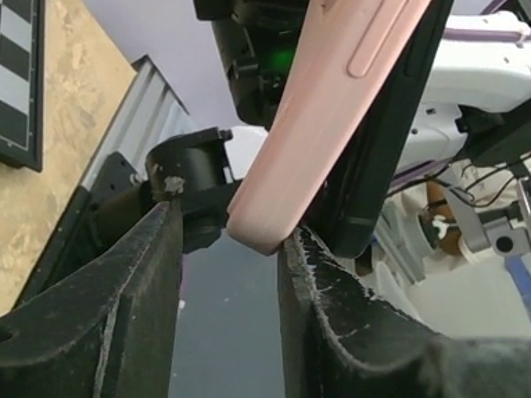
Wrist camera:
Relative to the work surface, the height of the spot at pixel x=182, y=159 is 12.6 centimeters.
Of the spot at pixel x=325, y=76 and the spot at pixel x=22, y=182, the spot at pixel x=22, y=182 is lower.
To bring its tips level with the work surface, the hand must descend 28.1 centimeters.
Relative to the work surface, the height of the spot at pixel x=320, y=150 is 31.7 centimeters.
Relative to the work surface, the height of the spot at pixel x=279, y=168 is 30.8 centimeters.
